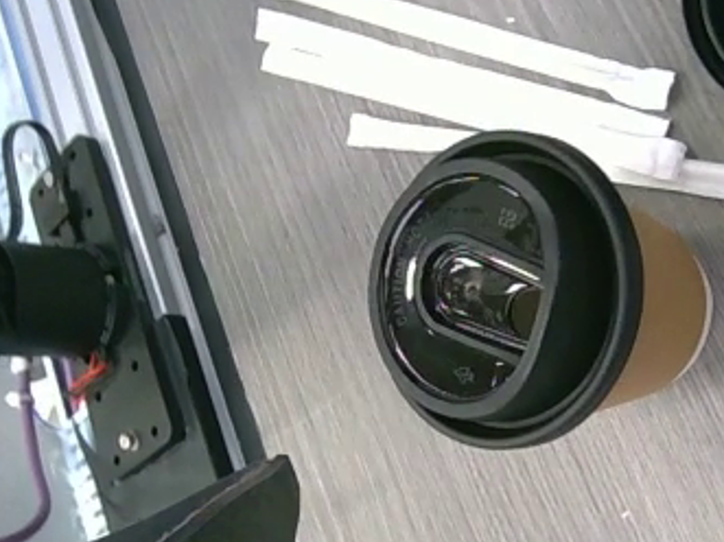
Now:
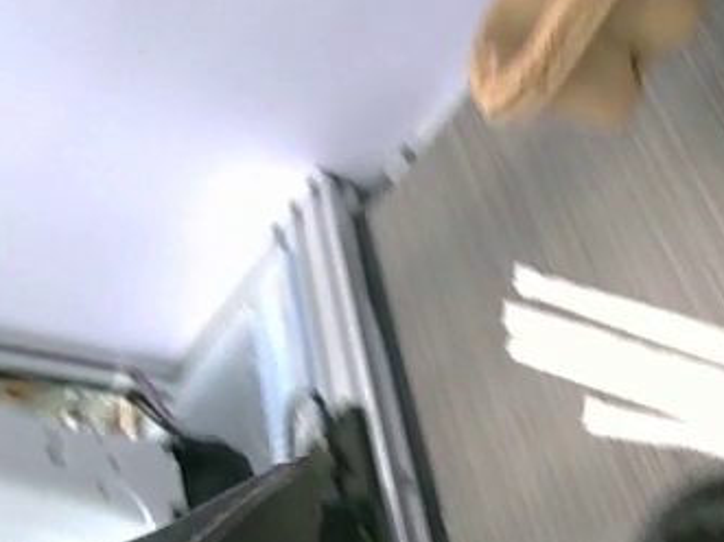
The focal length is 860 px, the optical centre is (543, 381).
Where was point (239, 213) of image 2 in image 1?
out of view
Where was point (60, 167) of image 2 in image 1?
out of view
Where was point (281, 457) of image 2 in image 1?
[4, 206]
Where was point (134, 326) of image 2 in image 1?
out of view
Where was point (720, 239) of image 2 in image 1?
out of view
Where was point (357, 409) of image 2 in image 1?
[91, 142]
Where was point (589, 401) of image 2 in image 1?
[355, 115]
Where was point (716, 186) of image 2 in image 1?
out of view
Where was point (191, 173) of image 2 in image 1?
out of view
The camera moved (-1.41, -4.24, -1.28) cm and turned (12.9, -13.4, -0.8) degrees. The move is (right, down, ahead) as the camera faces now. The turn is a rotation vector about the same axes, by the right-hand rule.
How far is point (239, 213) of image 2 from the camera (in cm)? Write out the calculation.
Match in image 1: out of view, so can't triangulate
Depth by eye ≈ 70.2 cm
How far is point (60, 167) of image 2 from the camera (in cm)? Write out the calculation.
Match in image 1: out of view, so can't triangulate
Depth by eye ≈ 61.7 cm
